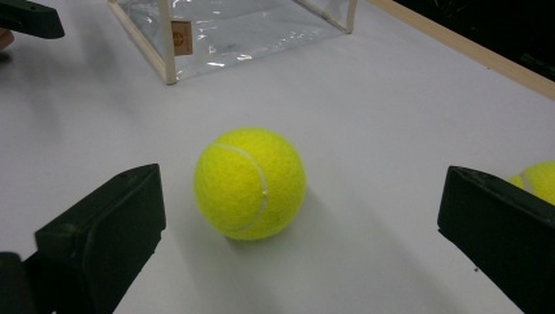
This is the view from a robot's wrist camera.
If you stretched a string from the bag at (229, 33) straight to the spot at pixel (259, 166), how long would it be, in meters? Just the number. 0.269
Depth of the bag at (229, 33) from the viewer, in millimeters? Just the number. 355
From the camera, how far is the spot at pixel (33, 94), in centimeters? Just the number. 25.7
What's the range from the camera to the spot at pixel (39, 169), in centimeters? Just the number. 20.6
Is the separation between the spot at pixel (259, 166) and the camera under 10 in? yep
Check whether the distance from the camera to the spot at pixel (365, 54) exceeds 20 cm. yep
